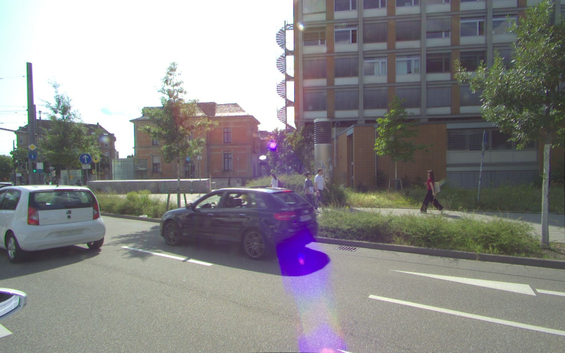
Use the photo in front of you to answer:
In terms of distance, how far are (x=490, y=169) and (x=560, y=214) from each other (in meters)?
11.3

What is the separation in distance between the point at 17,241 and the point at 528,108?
399 inches

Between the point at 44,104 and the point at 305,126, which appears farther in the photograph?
the point at 305,126

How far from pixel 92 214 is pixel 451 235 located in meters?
7.93

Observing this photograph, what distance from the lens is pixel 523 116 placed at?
6093mm

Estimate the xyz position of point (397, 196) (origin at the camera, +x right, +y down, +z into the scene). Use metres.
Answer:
(5.91, 0.70, 14.96)

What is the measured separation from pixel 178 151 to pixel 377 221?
8514 millimetres

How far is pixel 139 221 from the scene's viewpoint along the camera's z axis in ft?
37.9

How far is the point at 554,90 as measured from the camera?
5.36 m

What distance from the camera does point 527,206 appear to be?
10940 millimetres

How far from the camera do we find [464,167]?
2030 centimetres

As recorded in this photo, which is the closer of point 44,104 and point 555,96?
point 555,96

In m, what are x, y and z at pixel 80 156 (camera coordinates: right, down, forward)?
(-12.93, -1.54, 18.49)

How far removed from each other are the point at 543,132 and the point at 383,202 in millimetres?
7473

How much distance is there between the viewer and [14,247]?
18.3 feet

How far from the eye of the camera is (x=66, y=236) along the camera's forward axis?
19.2ft

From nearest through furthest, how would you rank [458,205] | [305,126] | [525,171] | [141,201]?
[458,205] → [141,201] → [525,171] → [305,126]

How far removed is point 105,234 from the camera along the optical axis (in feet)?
21.6

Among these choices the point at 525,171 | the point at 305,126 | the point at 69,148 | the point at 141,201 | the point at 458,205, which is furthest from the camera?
the point at 305,126

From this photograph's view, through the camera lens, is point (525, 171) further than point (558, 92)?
Yes

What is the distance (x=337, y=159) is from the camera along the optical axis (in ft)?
92.0

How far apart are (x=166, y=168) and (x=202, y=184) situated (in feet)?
76.8

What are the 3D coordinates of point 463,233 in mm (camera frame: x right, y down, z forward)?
(3936, 1076, 6279)
